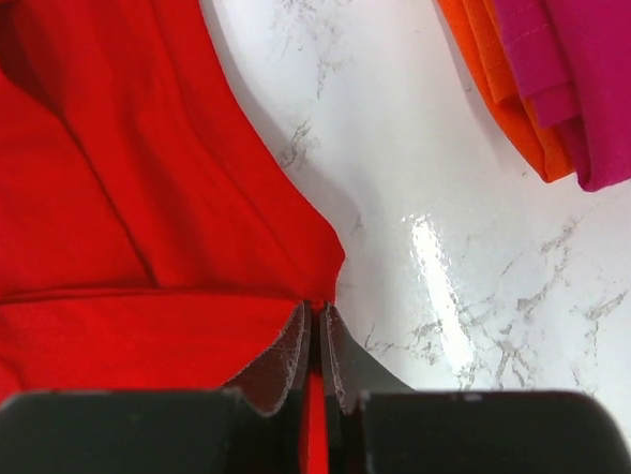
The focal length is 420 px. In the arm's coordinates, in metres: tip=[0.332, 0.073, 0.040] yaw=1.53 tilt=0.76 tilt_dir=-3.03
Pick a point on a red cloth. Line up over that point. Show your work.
Red cloth: pixel (153, 251)
Where the gripper would land: (323, 303)
Gap right in the image: about -0.069 m
Gap up in the image: about 0.021 m
Image right, in the arm's axes = (cos(yaw), sin(yaw)) = (cos(1.53), sin(1.53)) = (0.041, 0.999)
Image up, in the arm's axes = (-sin(yaw), cos(yaw)) = (-0.999, 0.041)
Move = gap right * image right + gap up * image up = -0.069 * (0.041, 0.999) + 0.021 * (-0.999, 0.041) = (-0.024, -0.068) m
Goal = tip + move = (0.332, 0.073) + (-0.024, -0.068) = (0.308, 0.005) m
Distance to move = sqrt((-0.024)^2 + (-0.068)^2) = 0.072 m
Lined up before the move (within 0.02 m)? 0.072 >= 0.02, so no
